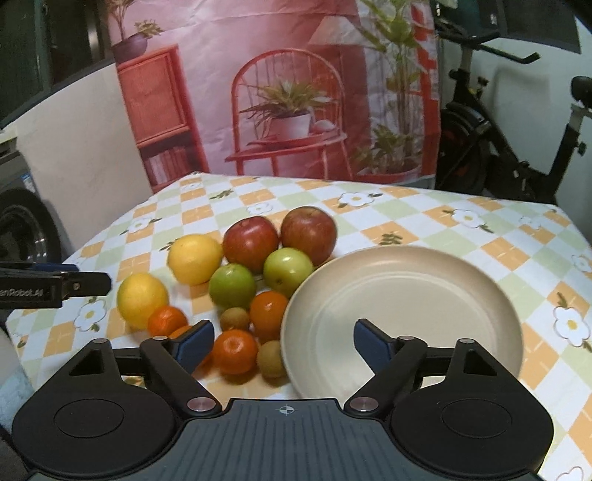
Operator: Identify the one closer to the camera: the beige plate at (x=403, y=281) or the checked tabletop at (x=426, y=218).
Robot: the beige plate
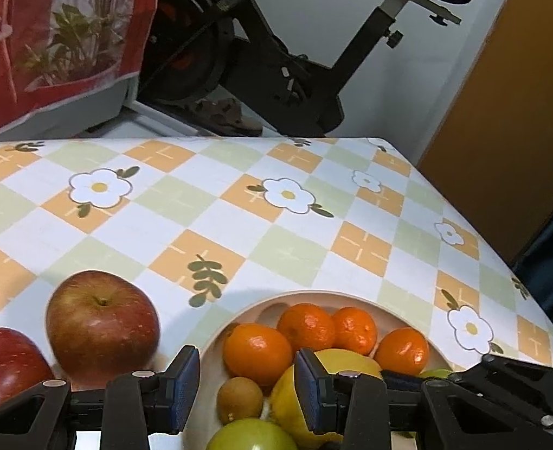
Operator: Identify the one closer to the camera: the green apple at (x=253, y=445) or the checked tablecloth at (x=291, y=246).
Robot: the green apple
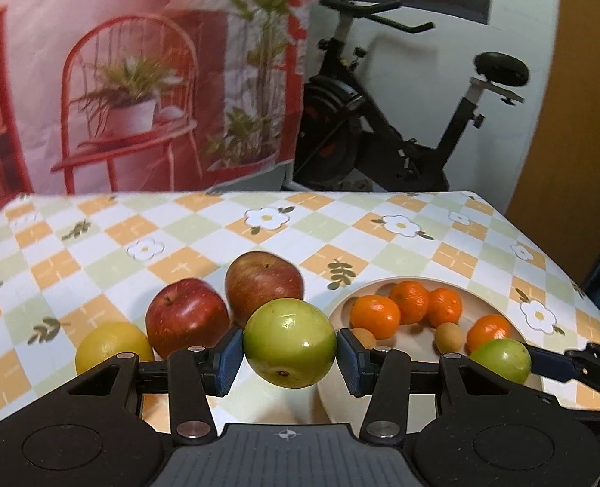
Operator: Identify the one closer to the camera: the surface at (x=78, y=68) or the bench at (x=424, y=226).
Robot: the bench at (x=424, y=226)
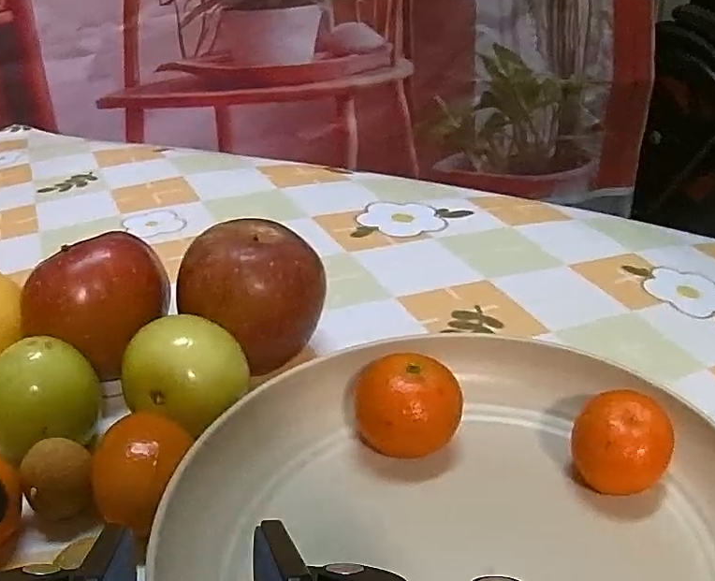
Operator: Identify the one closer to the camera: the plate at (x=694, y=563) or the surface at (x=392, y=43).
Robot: the plate at (x=694, y=563)
